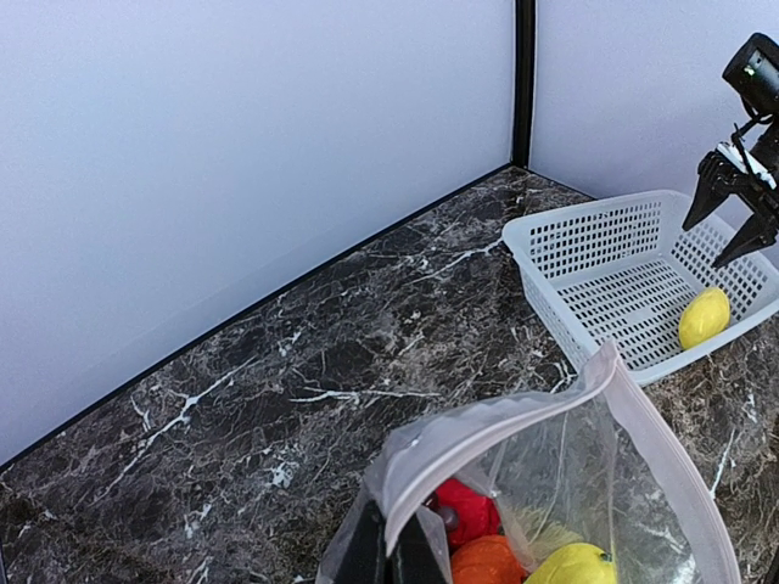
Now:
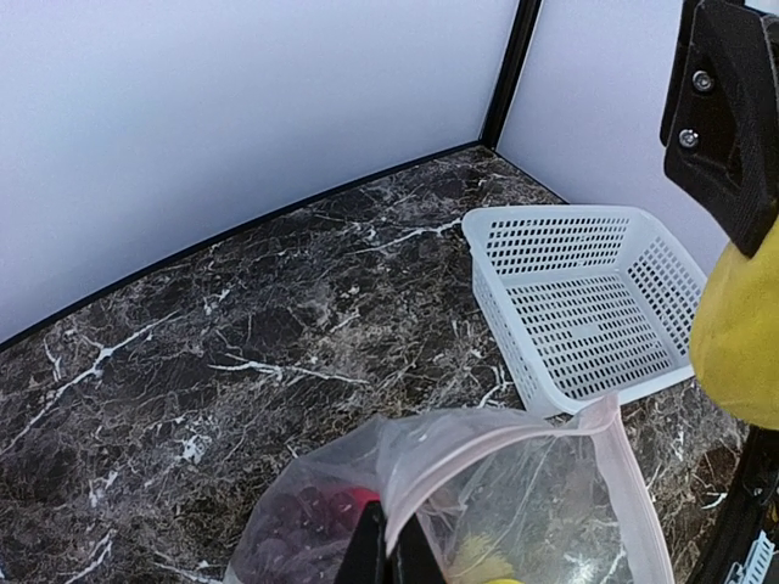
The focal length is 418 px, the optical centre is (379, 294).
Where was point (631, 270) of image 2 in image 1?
[674, 251]
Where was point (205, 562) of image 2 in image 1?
[299, 577]
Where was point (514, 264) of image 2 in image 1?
[560, 266]
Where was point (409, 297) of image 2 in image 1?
[468, 313]
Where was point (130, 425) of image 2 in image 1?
[221, 461]
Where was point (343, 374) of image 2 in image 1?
[416, 390]
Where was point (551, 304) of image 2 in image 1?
[603, 297]
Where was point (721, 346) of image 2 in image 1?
moved
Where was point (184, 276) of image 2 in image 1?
[257, 326]
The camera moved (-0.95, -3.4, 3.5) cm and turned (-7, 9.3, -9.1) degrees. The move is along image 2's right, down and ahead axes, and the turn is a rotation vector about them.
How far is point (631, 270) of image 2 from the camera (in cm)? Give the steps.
In image 1: (674, 251)
Lens distortion: too large to triangulate
Depth by eye ≈ 57.4 cm
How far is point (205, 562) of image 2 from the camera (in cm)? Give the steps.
In image 1: (299, 577)
Lens distortion: too large to triangulate
Depth by eye ≈ 28.9 cm
